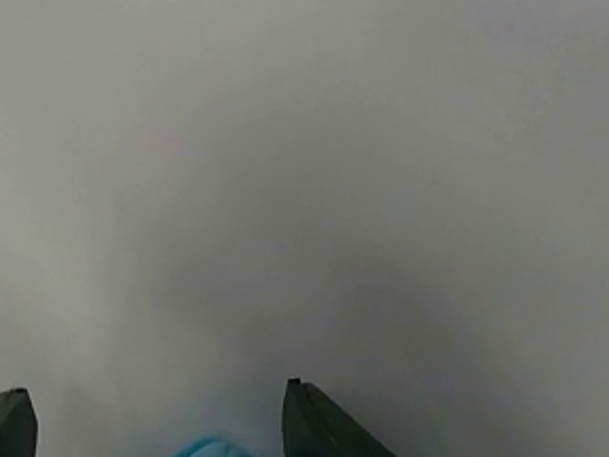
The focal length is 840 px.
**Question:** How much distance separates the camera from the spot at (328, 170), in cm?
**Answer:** Roughly 15.0 centimetres.

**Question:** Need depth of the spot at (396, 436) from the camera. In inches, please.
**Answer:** It's 5.4 inches away.

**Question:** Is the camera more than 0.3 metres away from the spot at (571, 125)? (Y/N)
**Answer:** N

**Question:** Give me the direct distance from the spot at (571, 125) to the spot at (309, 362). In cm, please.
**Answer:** Best guess: 5.6 centimetres.

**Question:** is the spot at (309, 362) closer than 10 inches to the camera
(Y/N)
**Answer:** Y

